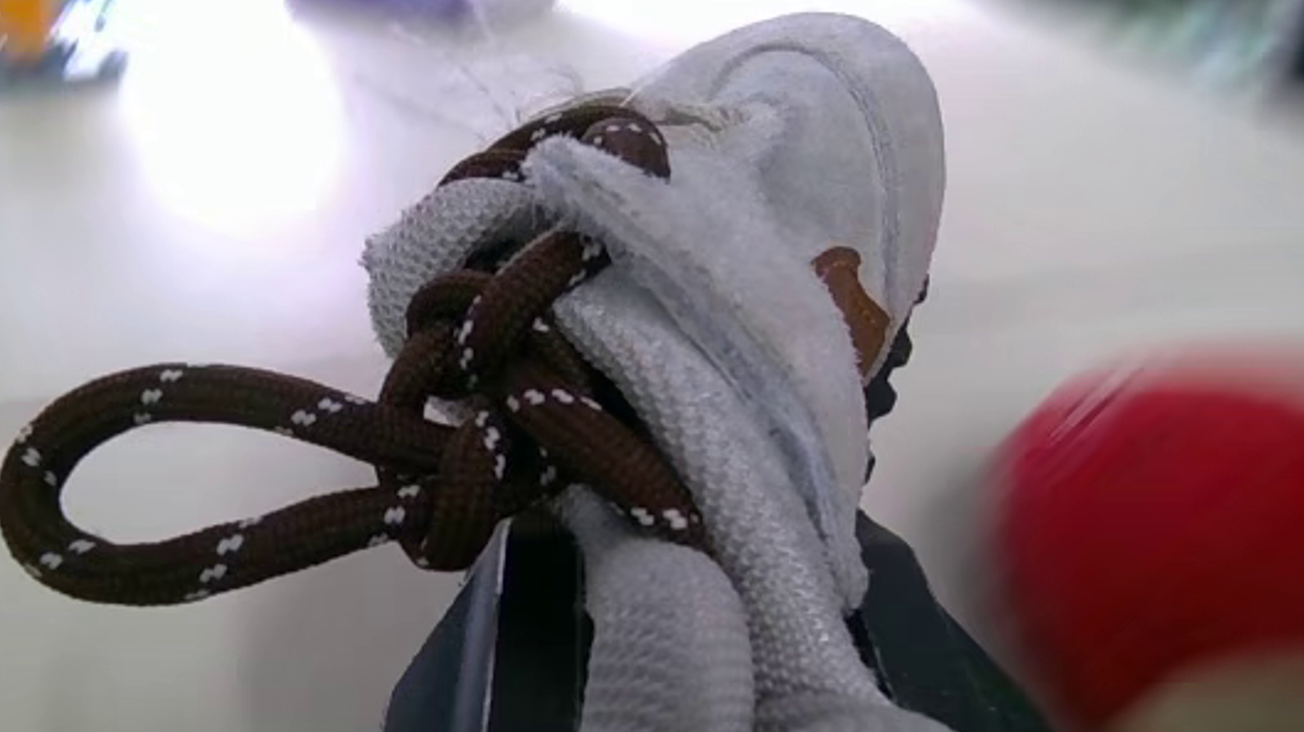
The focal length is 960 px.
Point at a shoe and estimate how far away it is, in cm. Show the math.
Location: (647, 301)
Edge pixels: (17, 555), (862, 485)
Apparent size = sqrt((862 - 17)**2 + (555 - 485)**2) = 848 px
True size ~ 6.4 cm
Distance = focal length * true size / apparent size = 960 * 6.4 / 848 = 7.2 cm
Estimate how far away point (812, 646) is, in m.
0.062
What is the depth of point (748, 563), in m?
0.064
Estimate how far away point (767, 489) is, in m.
0.066
